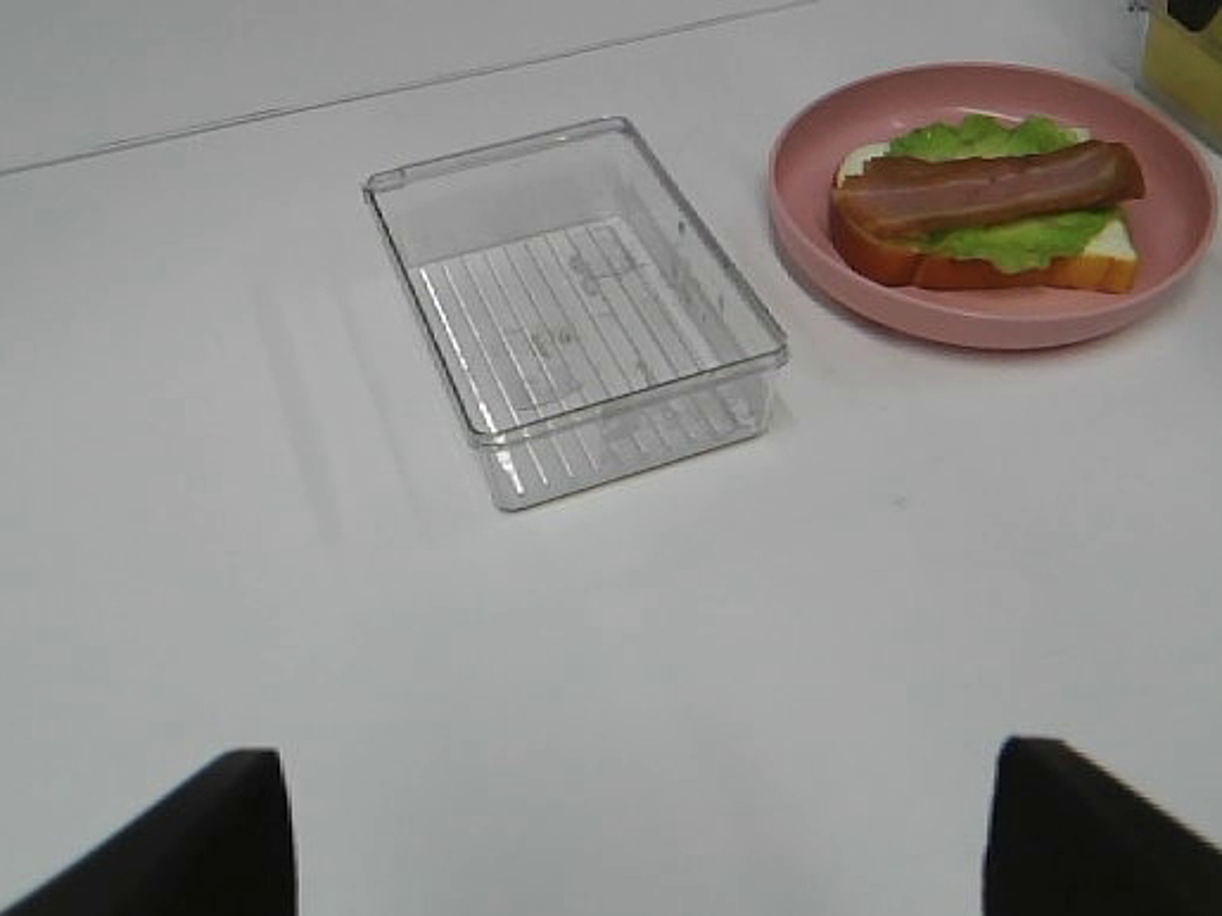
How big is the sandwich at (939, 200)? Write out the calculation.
Real span ≈ 13.5 cm
Endpoints: (831, 199), (1120, 204)
Span in the image = √((1120 - 831)² + (204 - 199)²) = 289 px
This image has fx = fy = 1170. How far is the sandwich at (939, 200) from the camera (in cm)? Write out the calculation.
Distance = focal length · real span / span in the image = 1170 · 13.5 / 289 = 54.7 cm
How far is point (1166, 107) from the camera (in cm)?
65.2
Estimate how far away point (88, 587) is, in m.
0.456
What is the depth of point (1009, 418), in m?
0.503
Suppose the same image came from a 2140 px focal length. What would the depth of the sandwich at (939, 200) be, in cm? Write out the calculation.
Distance = focal length · real span / span in the image = 2140 · 13.5 / 289 = 100.0 cm
